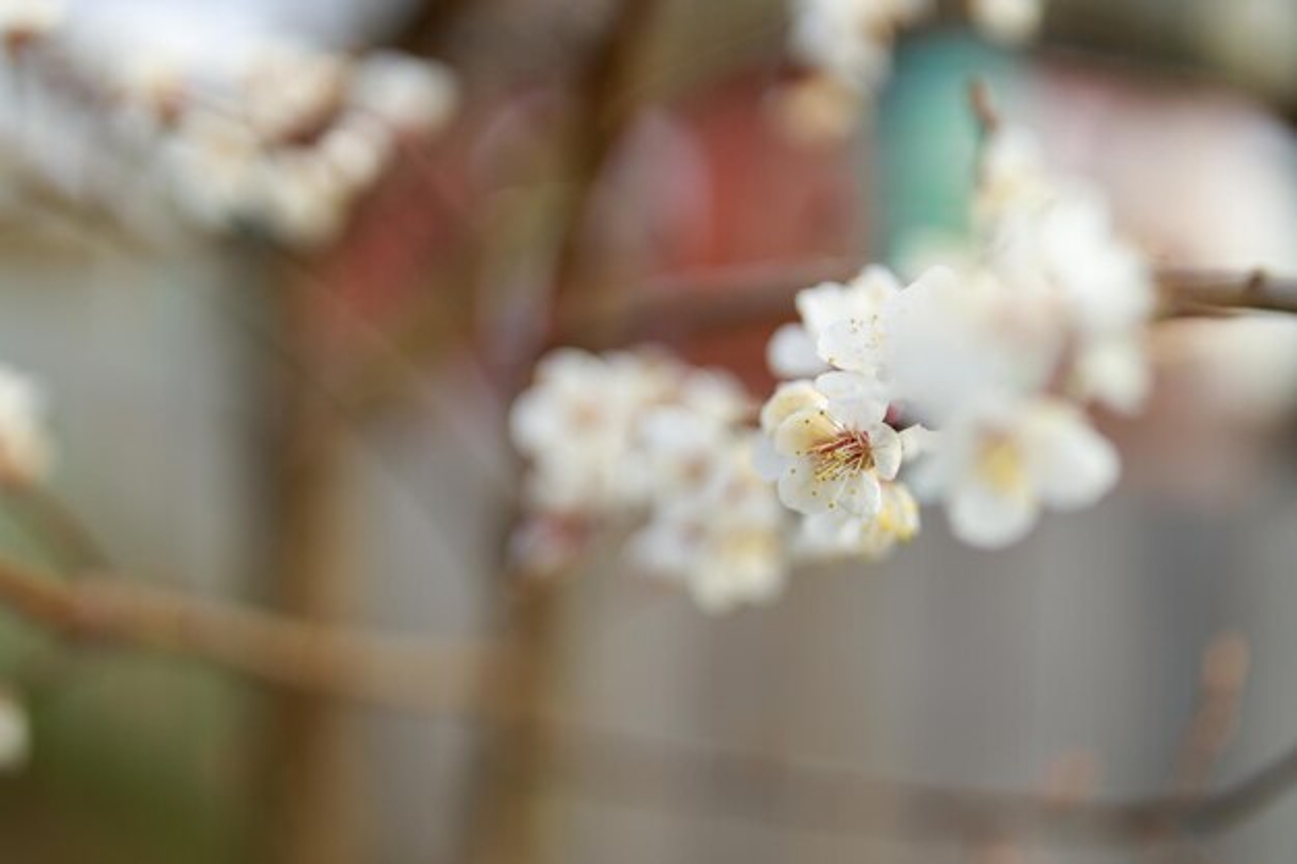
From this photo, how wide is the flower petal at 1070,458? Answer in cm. The width of the flower petal at 1070,458 is 1.1 cm.
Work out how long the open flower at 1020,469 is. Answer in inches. In real life, the open flower at 1020,469 is about 0.9 in long.
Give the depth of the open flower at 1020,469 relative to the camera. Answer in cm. The camera sees the open flower at 1020,469 at a depth of 27.4 cm.
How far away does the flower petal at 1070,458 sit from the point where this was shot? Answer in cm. The flower petal at 1070,458 appears at a camera distance of 28.1 cm.
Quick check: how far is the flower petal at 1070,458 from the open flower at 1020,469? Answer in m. The estimated distance from the open flower at 1020,469 to the flower petal at 1070,458 is 0.010 m.
